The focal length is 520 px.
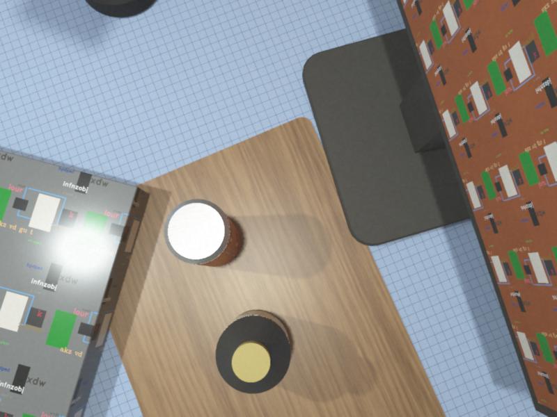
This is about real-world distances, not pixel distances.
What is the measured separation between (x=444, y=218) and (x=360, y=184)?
95mm

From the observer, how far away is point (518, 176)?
1.100 feet

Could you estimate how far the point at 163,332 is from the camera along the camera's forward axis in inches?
21.07

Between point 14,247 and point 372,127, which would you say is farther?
point 372,127

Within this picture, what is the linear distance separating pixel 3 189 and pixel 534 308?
1.557 ft

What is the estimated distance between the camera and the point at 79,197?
1.643 feet

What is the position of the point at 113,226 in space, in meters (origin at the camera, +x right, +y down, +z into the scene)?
(-0.158, 0.017, 0.498)

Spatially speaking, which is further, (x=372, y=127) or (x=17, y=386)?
(x=372, y=127)

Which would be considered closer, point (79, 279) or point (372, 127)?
point (79, 279)

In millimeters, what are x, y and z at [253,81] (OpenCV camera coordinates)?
(-27, -140, 572)

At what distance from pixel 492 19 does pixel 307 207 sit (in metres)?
0.283

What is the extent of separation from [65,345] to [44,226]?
11.4 centimetres

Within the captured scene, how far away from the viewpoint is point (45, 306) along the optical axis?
19.19 inches

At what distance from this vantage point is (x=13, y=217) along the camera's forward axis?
0.498m

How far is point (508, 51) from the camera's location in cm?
30.6

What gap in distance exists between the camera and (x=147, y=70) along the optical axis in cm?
57.3

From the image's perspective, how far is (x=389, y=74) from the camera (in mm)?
562
